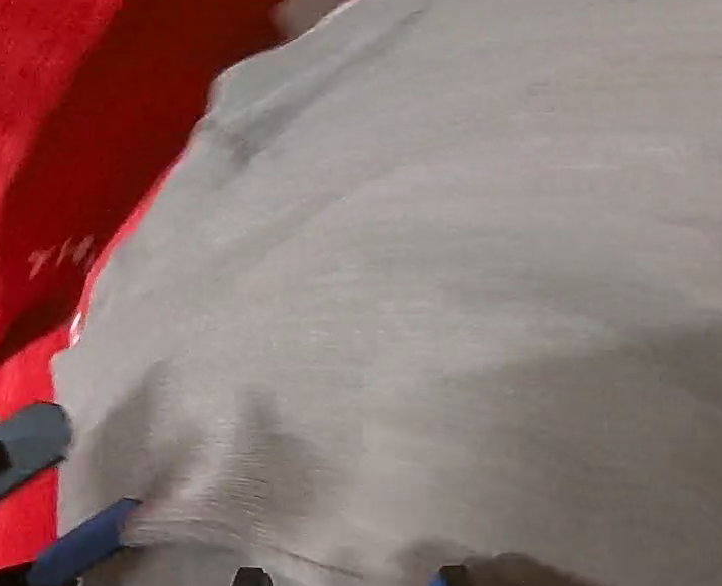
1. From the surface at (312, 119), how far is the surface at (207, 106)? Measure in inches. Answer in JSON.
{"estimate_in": 3.5}
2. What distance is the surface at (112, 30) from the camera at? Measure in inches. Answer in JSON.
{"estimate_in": 9.1}
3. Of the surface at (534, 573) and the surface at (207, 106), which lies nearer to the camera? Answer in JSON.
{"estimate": "surface at (534, 573)"}
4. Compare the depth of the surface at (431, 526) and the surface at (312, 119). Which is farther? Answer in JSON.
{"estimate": "surface at (312, 119)"}
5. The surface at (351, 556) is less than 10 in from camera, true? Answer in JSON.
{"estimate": true}
